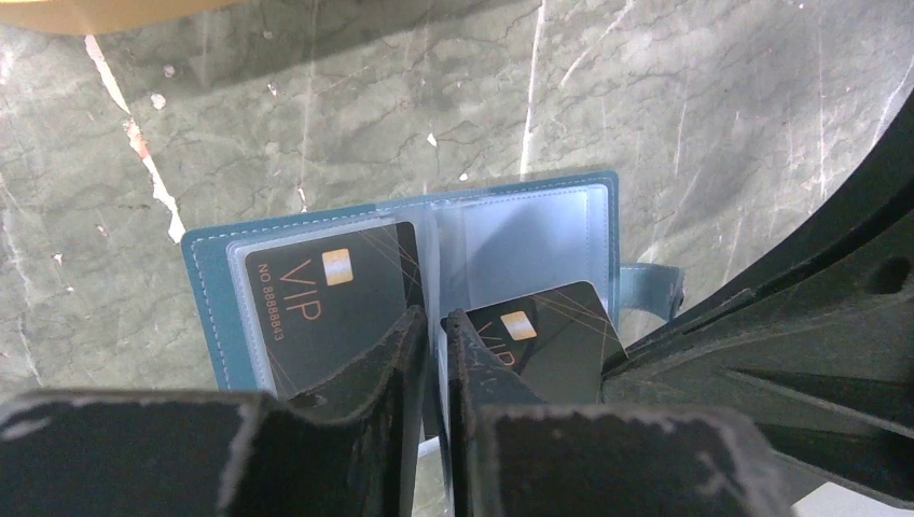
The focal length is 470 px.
Input: Along the approach vector, what's the offset from the TCP to the dark credit card at (334, 284), in centimetres? Reply in plain English.
Output: About 0.8 cm.
Input: If the jaws kept going straight ahead, would they pass within 1.4 cm of the dark credit card at (334, 284)?
Output: no
